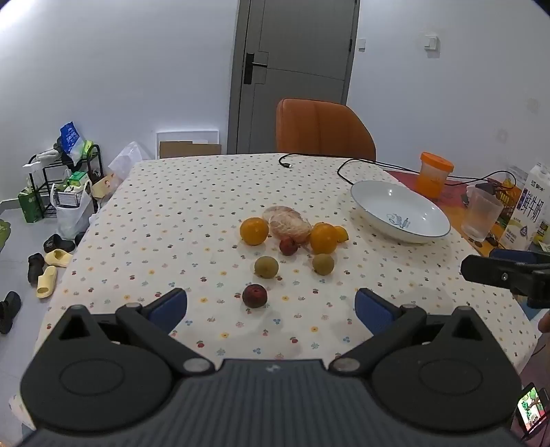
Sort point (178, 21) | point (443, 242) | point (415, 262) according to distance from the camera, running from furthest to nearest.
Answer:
point (178, 21) → point (443, 242) → point (415, 262)

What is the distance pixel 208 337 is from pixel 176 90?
1.740 metres

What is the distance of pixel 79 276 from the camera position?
25.4 centimetres

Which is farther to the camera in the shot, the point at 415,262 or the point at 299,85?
the point at 299,85

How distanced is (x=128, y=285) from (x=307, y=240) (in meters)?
0.249

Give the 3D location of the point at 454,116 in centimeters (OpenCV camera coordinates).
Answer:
(81.8, -51.3, 85.4)

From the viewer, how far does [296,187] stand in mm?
520

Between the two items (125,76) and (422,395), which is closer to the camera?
(422,395)

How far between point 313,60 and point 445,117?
3.497ft

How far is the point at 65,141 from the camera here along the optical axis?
1.229 m

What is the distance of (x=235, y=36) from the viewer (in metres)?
1.338

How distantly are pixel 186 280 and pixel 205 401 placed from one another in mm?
253

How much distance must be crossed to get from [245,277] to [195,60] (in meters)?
1.686

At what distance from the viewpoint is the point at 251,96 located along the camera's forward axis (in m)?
1.609

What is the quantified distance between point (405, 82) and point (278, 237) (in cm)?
133.7

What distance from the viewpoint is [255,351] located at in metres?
0.218

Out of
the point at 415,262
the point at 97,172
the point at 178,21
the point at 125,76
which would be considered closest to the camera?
the point at 415,262

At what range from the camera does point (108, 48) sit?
114.2cm

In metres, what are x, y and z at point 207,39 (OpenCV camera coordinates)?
(-0.431, -1.272, 1.318)

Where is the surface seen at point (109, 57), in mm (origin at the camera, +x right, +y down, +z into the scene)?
(-1119, -1187, 1180)

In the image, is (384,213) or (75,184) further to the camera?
(75,184)

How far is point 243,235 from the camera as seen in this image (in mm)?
340

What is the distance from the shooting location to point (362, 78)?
1491 mm
